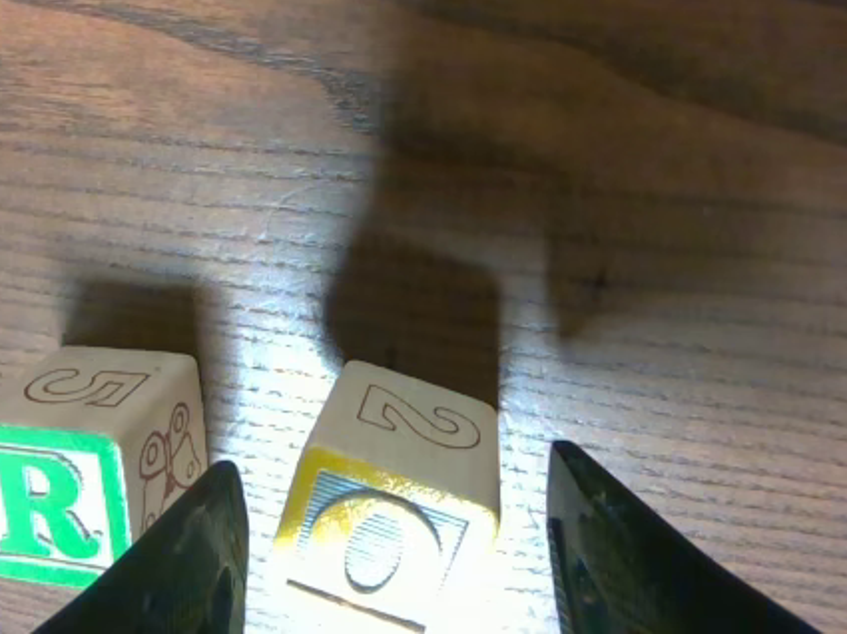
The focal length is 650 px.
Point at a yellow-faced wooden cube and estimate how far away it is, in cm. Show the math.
Pixel: (391, 513)
Endpoints: (295, 478), (490, 543)
Apparent span = √((490 - 295)² + (543 - 478)²) = 206 px
Real span ≈ 3.0 cm
Depth = focal length × real span / apparent span = 650 × 3.0 / 206 = 9.5 cm
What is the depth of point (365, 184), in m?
0.111
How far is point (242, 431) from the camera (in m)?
0.128
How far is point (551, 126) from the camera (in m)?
0.103
